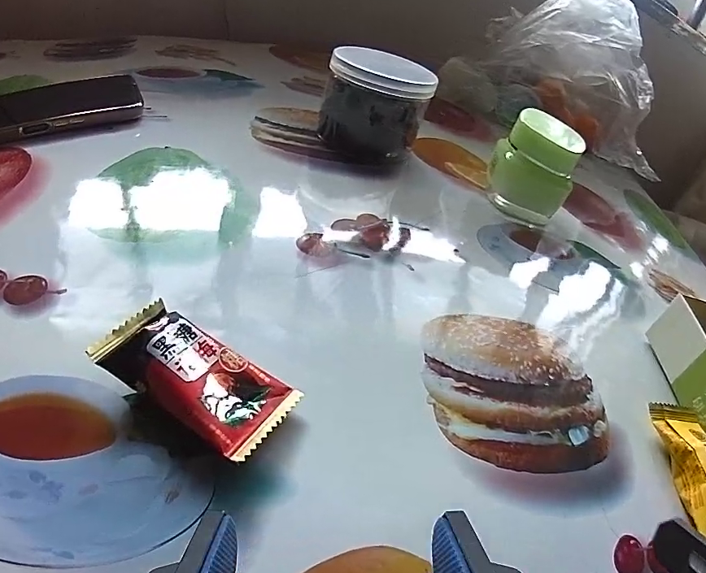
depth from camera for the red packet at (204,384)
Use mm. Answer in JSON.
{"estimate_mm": 145}
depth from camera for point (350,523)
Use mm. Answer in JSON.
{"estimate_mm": 139}
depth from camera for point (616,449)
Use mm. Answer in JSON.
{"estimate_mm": 193}
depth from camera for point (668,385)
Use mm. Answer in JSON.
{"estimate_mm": 240}
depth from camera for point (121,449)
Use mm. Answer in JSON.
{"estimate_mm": 136}
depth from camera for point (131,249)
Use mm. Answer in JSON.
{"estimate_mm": 203}
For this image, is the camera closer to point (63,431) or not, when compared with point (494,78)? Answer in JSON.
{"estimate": true}
